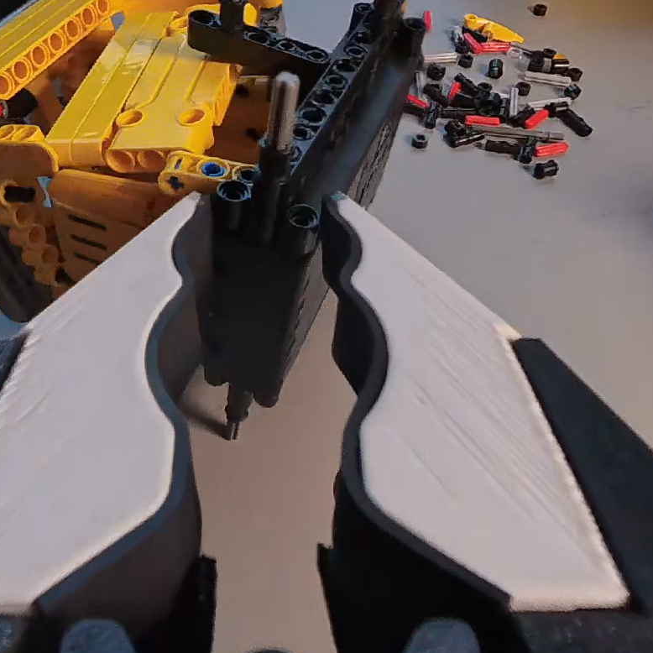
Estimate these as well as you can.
Please report the distance between the lens and the spot at 465,477. No need to be exact. Tell me briefly.

I'd say 3 inches.

Which is at a greater distance from the camera, the spot at 230,608 or the spot at 415,120? Tell me briefly.

The spot at 415,120 is more distant.

Along the viewing direction, how far away is the spot at 598,195? No need to be exact. Tell me briefly.

Roughly 12 inches from the viewpoint.

